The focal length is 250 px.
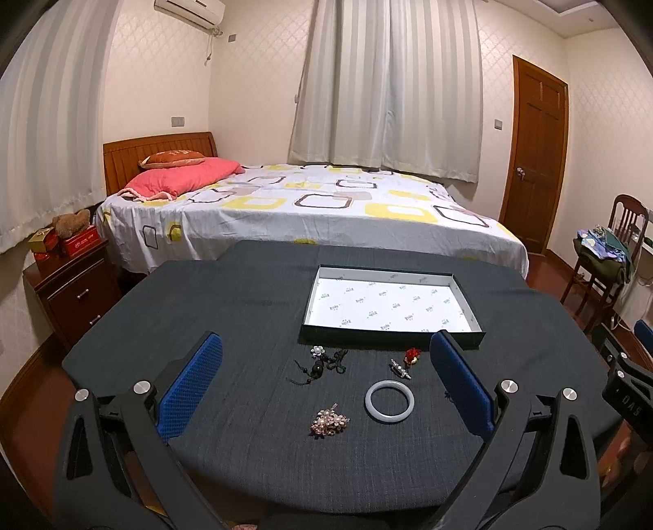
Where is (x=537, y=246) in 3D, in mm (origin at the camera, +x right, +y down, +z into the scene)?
(2369, -192, 2099)

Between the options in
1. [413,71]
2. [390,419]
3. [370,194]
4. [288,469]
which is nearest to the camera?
[288,469]

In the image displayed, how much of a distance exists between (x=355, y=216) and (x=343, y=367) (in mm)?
557

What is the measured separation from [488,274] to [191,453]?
81.0cm

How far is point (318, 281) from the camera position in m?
0.567

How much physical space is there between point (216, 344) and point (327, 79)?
225.7cm

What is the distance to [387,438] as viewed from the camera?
254 millimetres

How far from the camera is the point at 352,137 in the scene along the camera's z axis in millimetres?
1897

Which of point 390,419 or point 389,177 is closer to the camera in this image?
point 390,419

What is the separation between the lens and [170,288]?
51.7 cm

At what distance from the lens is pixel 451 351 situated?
89mm

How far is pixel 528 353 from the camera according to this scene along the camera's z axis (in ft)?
1.165

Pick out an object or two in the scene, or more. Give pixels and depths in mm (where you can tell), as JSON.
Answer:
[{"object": "pink flower brooch", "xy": [329, 420], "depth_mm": 270}, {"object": "white bangle", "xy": [389, 399]}, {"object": "bed", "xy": [285, 211], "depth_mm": 859}, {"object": "red ornament", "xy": [412, 355], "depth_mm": 368}, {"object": "black tassel charm", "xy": [323, 365], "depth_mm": 355}, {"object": "shallow box", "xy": [469, 336], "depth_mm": 380}]

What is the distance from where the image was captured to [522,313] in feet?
1.531

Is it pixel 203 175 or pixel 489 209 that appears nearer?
pixel 203 175

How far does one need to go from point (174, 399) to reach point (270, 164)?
2.357m

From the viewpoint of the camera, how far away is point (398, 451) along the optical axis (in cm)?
23.5

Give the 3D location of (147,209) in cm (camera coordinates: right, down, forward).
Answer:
(-81.0, -24.3, 91.0)
